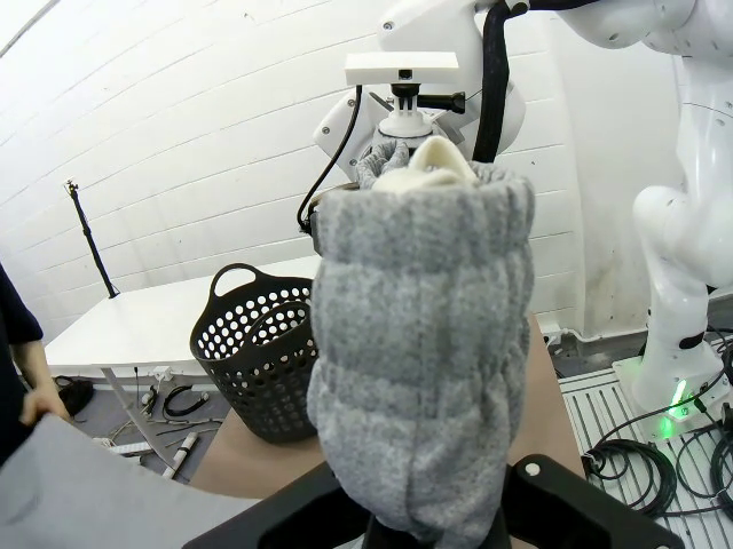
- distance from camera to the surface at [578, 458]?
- 0.46 meters
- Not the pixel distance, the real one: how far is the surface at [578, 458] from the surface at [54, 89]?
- 2.62 meters
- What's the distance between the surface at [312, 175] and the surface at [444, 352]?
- 1.70 meters
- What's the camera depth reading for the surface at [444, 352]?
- 0.07 meters
